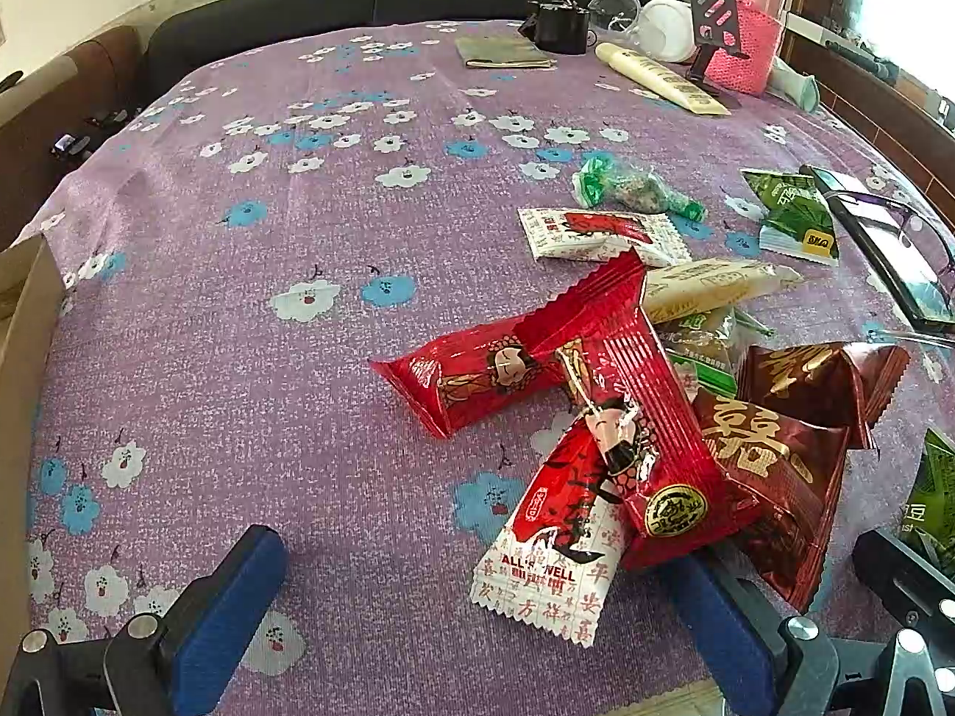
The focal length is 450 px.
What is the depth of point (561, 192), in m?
0.203
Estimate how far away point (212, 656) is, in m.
0.067
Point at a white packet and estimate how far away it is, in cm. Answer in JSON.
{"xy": [570, 235], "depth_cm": 16.7}
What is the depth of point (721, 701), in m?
0.086
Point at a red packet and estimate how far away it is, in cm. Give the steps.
Location: (463, 374)
Edge pixels: (444, 335), (484, 416)
Size in pixels = √((484 - 444)² + (416 - 335)²) = 90 px
Real size ≈ 2.6 cm
Depth = focal length × real size / size in pixels = 450 × 2.6 / 90 = 13.0 cm
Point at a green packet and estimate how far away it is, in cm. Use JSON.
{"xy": [799, 225], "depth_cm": 17.7}
